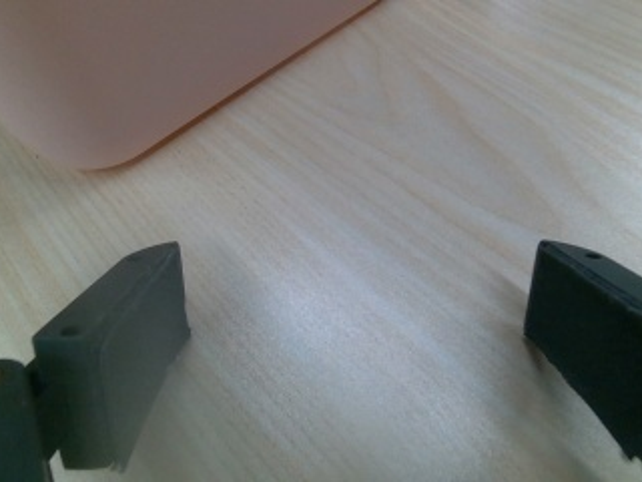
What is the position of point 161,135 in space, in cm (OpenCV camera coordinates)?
(-4.6, -3.0, 12.5)

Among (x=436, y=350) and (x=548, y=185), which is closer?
(x=436, y=350)

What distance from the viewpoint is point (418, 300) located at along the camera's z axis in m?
0.107

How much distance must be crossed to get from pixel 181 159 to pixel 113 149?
0.019 metres

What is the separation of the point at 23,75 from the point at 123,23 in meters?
0.024

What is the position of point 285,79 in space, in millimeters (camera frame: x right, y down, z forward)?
(-12, -53, 143)

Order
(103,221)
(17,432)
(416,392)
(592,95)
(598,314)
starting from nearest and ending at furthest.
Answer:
(17,432) < (598,314) < (416,392) < (103,221) < (592,95)

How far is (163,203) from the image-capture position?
120mm

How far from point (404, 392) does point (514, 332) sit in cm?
3.1

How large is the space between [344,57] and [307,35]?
0.047 feet

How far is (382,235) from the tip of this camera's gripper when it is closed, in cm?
1.3

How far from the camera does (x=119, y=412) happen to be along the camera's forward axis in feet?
0.213

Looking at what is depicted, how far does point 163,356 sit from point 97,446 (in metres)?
0.020

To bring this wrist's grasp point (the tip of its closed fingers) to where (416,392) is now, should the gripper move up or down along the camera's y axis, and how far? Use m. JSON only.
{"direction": "down", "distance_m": 0.025}

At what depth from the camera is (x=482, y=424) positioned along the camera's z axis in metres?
0.093

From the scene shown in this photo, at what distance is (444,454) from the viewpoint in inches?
3.57

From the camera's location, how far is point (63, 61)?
0.302ft

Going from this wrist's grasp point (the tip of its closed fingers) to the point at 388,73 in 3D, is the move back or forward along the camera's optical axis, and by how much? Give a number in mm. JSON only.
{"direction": "forward", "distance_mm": 33}

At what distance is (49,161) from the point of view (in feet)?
0.418

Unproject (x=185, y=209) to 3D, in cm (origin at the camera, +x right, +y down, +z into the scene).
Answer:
(-3.7, -0.9, 11.9)

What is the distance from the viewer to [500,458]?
90 millimetres

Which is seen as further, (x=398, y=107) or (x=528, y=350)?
(x=398, y=107)

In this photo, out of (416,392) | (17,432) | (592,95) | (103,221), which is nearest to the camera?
(17,432)

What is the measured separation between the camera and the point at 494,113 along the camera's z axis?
13.6cm

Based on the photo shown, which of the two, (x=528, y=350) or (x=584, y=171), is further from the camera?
(x=584, y=171)

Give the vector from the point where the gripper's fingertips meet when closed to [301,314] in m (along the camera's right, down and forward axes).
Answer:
(-0.013, 0.009, -0.007)
